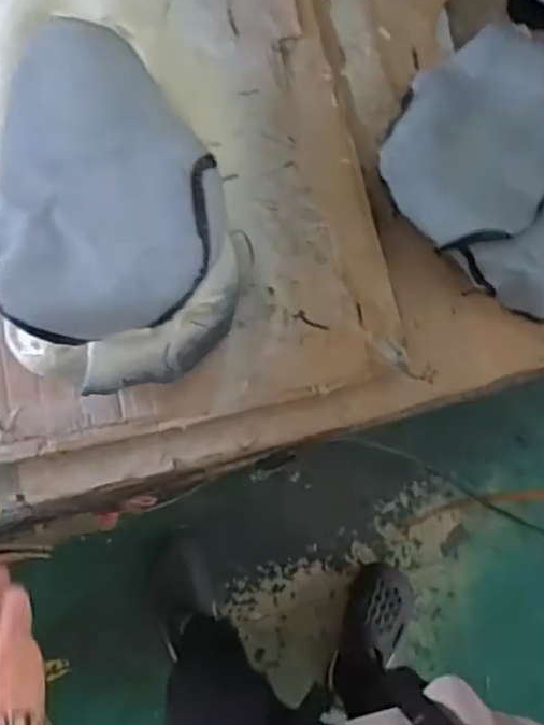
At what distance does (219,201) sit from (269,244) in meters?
0.119

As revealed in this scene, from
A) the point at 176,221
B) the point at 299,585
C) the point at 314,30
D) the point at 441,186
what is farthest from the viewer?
the point at 299,585

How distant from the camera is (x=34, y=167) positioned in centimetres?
58.1

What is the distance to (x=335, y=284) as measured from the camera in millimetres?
690

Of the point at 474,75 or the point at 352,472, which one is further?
the point at 352,472

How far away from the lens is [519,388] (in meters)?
1.357

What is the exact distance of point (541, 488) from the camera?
137.3 cm

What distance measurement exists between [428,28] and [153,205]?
41.6cm

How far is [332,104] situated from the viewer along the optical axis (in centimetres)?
73.5

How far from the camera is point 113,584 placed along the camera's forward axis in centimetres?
139.2

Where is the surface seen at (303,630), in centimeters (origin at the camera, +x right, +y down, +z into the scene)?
(6.5, 54.7, 138.0)

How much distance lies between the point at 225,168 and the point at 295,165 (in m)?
0.071

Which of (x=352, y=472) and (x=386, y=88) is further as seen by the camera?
(x=352, y=472)

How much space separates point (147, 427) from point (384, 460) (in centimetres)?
80.1

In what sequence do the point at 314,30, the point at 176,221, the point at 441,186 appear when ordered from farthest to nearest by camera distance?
the point at 314,30 → the point at 441,186 → the point at 176,221

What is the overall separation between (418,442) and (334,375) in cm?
77.4

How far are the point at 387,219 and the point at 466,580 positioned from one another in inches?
37.68

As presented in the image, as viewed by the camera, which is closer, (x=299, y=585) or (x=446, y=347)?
(x=446, y=347)

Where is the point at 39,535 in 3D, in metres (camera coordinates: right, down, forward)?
(-0.452, 0.338, 1.356)

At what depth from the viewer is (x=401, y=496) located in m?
1.408

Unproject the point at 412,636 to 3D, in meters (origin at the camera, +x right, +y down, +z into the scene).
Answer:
(0.282, 0.550, 1.351)

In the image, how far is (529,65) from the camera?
31.03 inches

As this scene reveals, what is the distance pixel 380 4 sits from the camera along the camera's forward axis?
2.552ft
